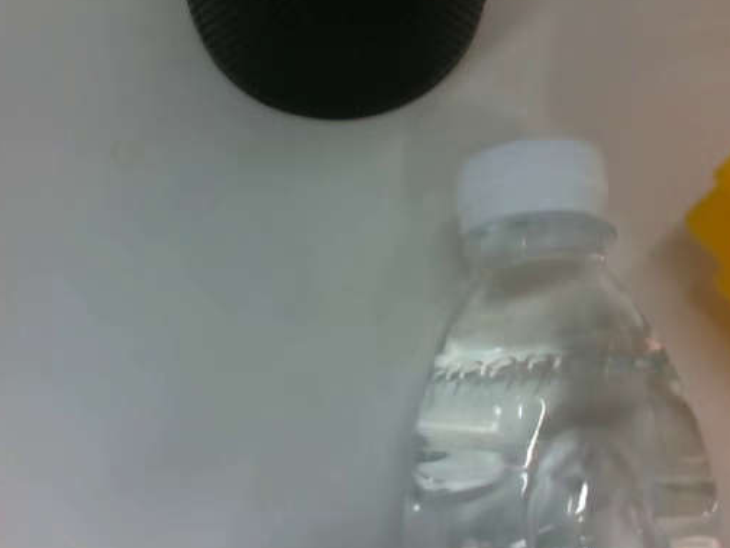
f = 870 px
Tell me if pixel column 147, row 239 is beyond 500 millimetres from the camera. Write 1 for yes and 0 for no. 0
What is the depth value of pixel column 217, row 416? Measure in mm. Roughly is fine. Don't use digits. Two hundred seven millimetres
depth from camera for pixel column 396, row 68
Measure in mm. Roughly is fine. Don't use digits. Two hundred ten millimetres
